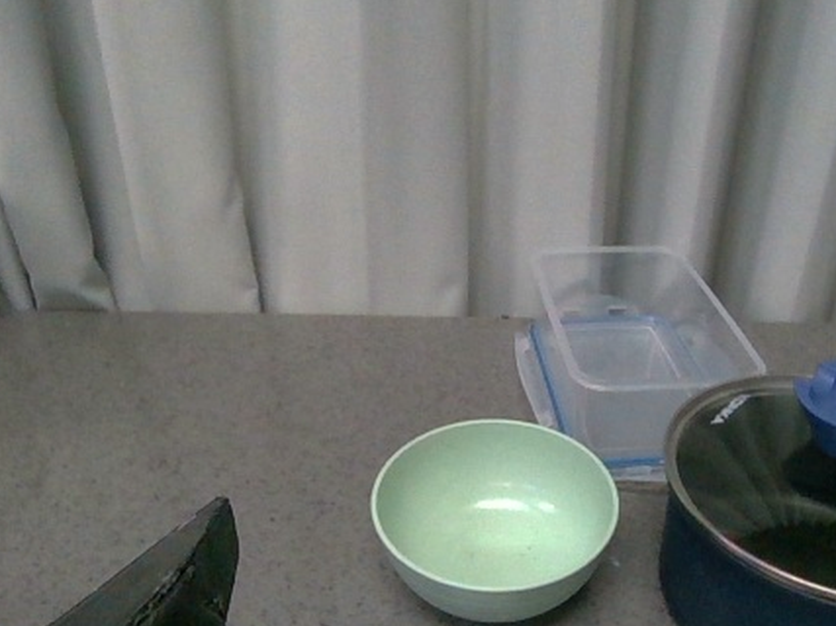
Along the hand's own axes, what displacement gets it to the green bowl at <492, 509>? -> 0.1 centimeters to the left, 25.9 centimeters down and 28.7 centimeters forward
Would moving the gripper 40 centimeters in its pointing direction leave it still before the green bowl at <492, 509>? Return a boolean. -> False
